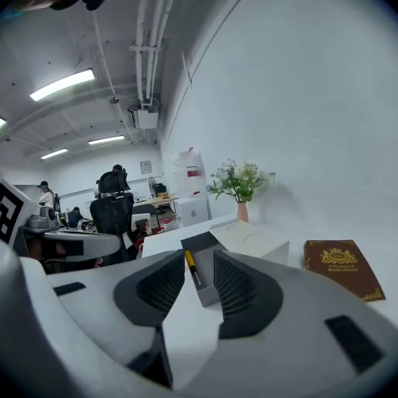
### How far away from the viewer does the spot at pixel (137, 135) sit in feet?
about 13.7 feet

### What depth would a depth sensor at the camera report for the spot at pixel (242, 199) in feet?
about 1.8 feet

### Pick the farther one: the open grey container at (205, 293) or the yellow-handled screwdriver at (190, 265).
the yellow-handled screwdriver

